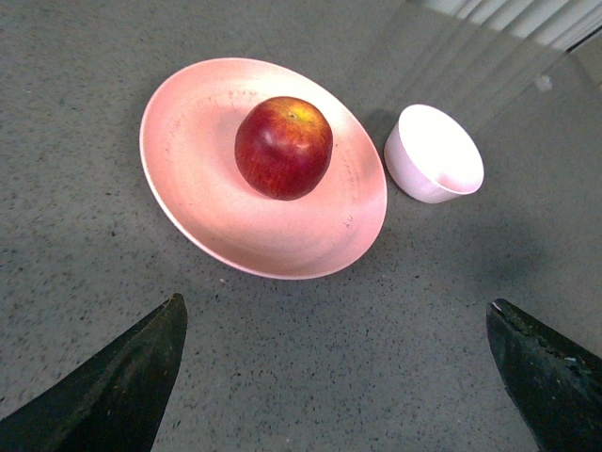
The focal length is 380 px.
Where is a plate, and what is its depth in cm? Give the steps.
Location: (306, 237)
Endpoints: (152, 95), (373, 242)
Size in the image = sqrt((373 - 152)**2 + (242 - 95)**2) = 265 px
Actual size ~ 21.2 cm
Distance = focal length * actual size / size in the image = 380 * 21.2 / 265 = 30.4 cm
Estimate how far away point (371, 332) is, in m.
0.31
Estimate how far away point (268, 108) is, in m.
0.28
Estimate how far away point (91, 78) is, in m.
0.30
